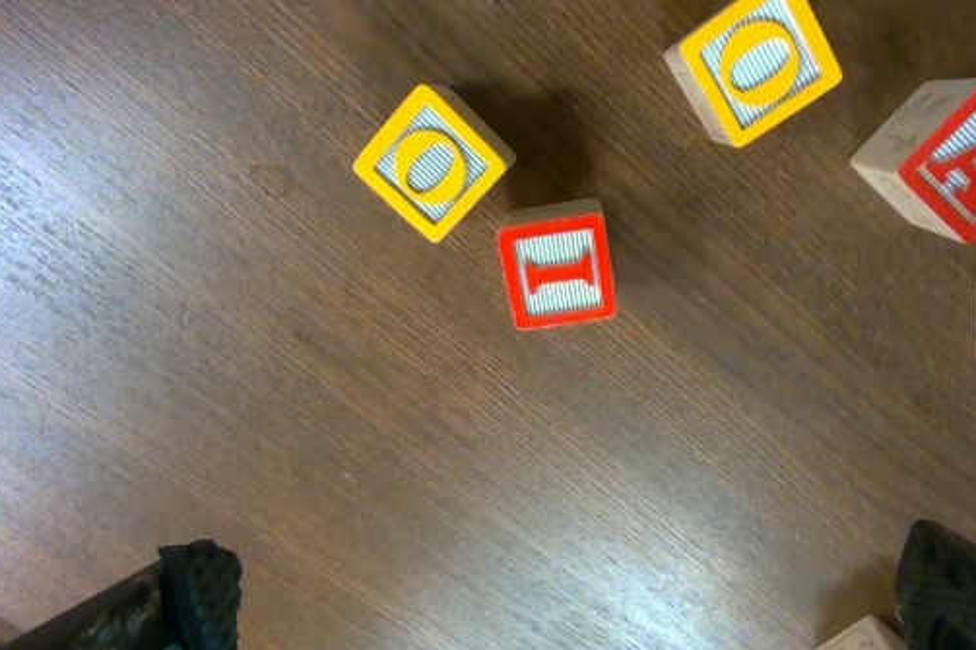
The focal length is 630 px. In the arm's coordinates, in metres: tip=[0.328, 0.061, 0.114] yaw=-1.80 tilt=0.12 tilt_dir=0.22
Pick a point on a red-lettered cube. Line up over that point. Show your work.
Red-lettered cube: at (553, 235)
Where the gripper would land: (565, 325)
Error right in the image ≈ -0.003 m
Error up in the image ≈ 0.036 m
Image right, in the arm's axes = (cos(yaw), sin(yaw)) = (cos(-1.80), sin(-1.80)) = (-0.227, -0.974)
Image up, in the arm's axes = (-sin(yaw), cos(yaw)) = (0.974, -0.227)
Move = error right × image right + error up × image up = -0.003 × (-0.227, -0.974) + 0.036 × (0.974, -0.227) = (0.036, -0.005) m
Goal = tip + move = (0.328, 0.061) + (0.036, -0.005) = (0.364, 0.056) m
Distance to move = √(0.036² + (-0.005)²) = 0.036 m
Lined up before the move (within 0.02 m)? 0.036 ≥ 0.02, so no
